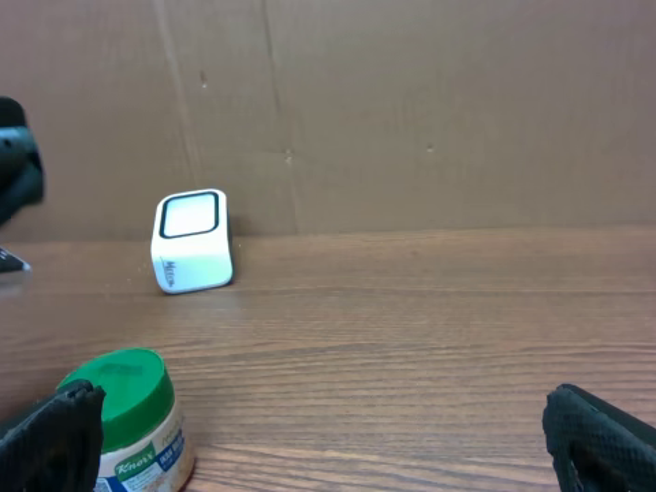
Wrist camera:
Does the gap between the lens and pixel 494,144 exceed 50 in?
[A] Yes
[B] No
[B] No
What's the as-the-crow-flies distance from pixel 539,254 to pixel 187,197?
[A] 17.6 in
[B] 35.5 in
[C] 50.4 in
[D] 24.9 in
[A] 17.6 in
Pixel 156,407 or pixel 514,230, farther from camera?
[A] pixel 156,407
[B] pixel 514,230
[B] pixel 514,230
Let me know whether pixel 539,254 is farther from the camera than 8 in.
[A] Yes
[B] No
[A] Yes
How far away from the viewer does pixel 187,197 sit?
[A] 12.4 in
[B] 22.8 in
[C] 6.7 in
[B] 22.8 in
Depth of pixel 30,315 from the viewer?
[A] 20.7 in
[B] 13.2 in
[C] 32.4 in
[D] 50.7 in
[A] 20.7 in
